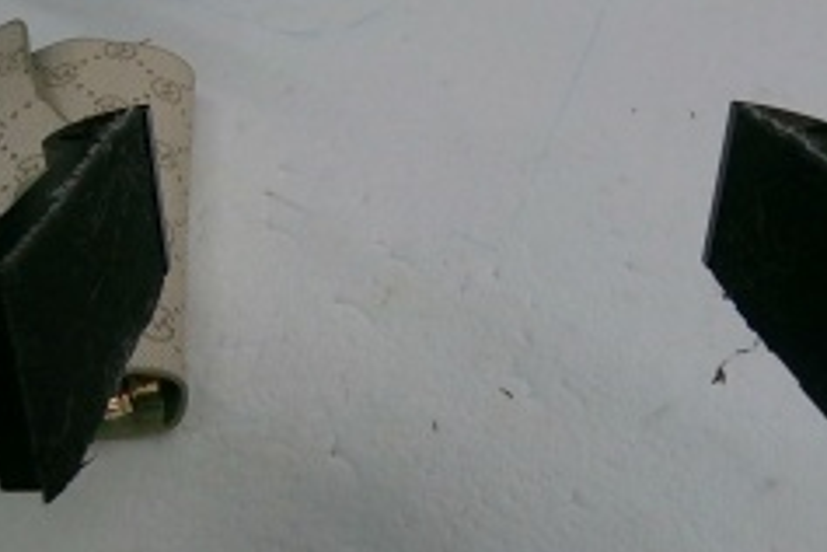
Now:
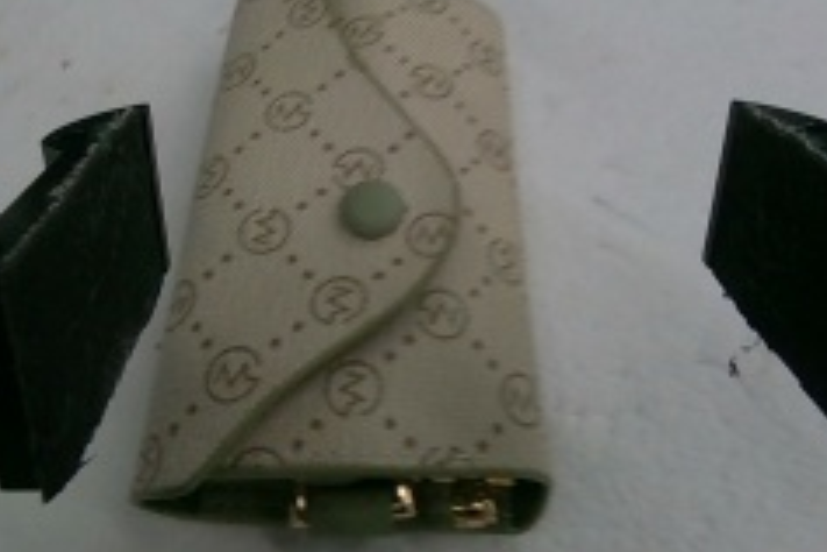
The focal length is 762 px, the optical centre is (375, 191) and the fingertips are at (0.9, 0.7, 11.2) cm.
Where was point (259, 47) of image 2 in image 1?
out of view
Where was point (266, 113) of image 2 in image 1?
out of view
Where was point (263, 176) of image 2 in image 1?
out of view
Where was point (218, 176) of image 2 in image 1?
out of view
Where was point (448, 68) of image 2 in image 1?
[128, 97]
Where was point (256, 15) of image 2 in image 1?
out of view
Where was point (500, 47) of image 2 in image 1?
[182, 81]
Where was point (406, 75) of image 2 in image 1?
[91, 103]
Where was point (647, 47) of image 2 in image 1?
[325, 78]
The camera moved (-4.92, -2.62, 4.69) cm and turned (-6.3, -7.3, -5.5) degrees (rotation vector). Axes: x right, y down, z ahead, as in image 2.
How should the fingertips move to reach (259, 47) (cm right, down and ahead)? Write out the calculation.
Match in image 1: out of view, so can't triangulate
Estimated depth: about 14.6 cm
Right of the camera = (x - centre x) * depth / focal length = (259 - 375) * 14.6 / 762 = -2.2 cm
Down from the camera = (y - centre y) * depth / focal length = (47 - 191) * 14.6 / 762 = -2.8 cm
Offset = (right, down, depth) - fingertips = (-2.2, -2.8, 14.6) - (0.9, 0.7, 11.2) = (-3.1, -3.5, 3.4) cm
Would the fingertips close on that exact spot? no
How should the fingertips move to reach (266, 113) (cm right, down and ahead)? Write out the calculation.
Match in image 1: out of view, so can't triangulate
Estimated depth: about 13.5 cm
Right of the camera = (x - centre x) * depth / focal length = (266 - 375) * 13.5 / 762 = -1.9 cm
Down from the camera = (y - centre y) * depth / focal length = (113 - 191) * 13.5 / 762 = -1.4 cm
Offset = (right, down, depth) - fingertips = (-1.9, -1.4, 13.5) - (0.9, 0.7, 11.2) = (-2.8, -2.1, 2.3) cm
Would the fingertips close on that exact spot? no
